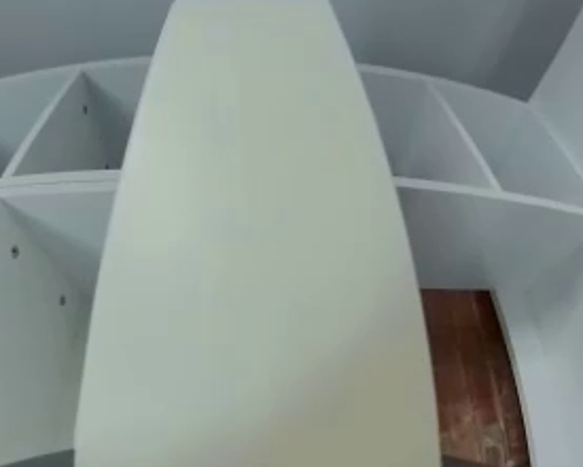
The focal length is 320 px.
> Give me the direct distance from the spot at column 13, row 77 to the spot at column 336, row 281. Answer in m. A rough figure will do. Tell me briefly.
About 0.67m apart.
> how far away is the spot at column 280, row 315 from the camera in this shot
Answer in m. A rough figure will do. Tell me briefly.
I'd say 0.07m.
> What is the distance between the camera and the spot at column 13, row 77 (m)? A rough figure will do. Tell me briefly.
0.43m from the camera.
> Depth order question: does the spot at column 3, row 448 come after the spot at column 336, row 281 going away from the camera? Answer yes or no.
Yes.
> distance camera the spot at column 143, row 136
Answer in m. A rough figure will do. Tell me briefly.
Roughly 0.09m from the viewpoint.
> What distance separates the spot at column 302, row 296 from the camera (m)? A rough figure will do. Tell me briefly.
Close to 0.07m.
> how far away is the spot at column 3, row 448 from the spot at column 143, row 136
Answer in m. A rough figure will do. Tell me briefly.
About 0.39m.
